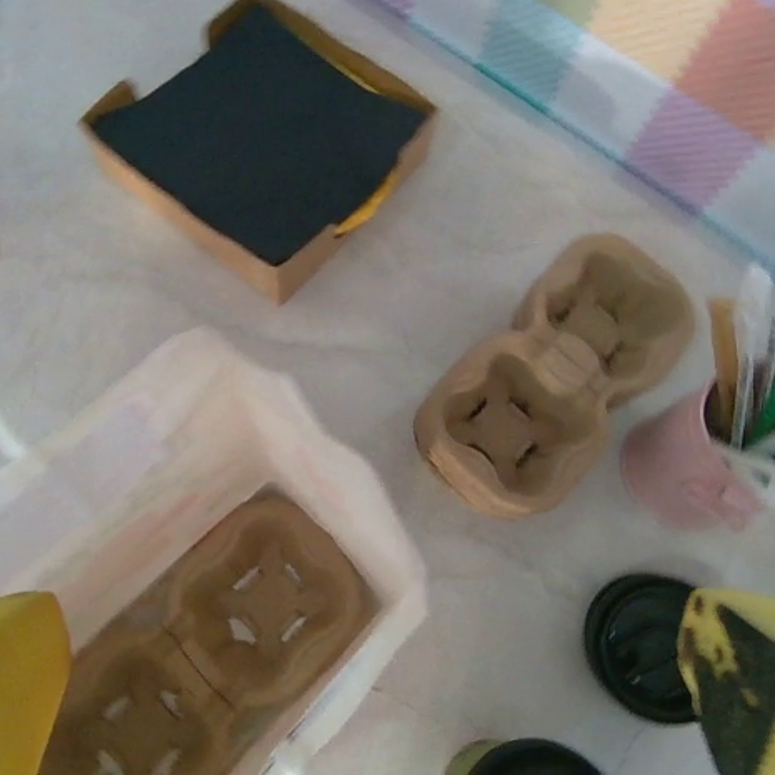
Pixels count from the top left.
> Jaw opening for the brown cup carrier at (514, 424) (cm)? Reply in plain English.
To grasp the brown cup carrier at (514, 424), the gripper must open about 8.7 cm.
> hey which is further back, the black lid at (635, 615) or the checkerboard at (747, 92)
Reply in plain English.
Out of the black lid at (635, 615) and the checkerboard at (747, 92), the one further from the camera is the checkerboard.
